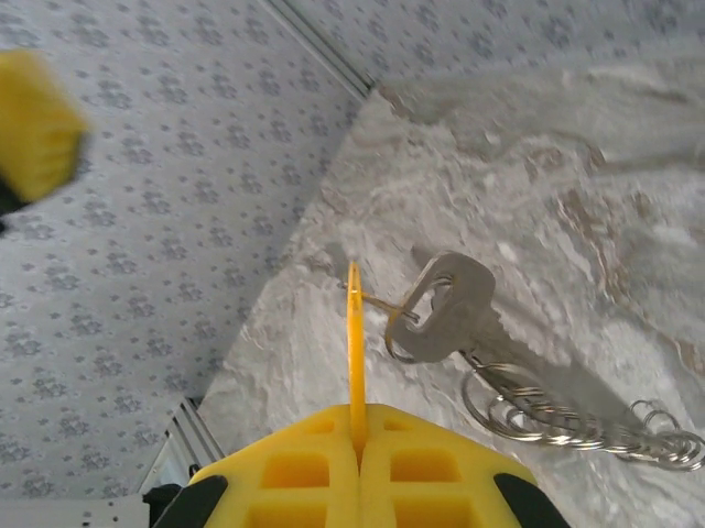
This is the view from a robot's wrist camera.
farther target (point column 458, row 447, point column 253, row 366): Point column 253, row 366.
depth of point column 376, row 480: 6.3 cm.
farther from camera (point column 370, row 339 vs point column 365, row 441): Point column 370, row 339.
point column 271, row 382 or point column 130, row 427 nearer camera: Point column 271, row 382.
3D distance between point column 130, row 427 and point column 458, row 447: 88.6 cm.
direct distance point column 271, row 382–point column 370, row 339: 20.4 cm.
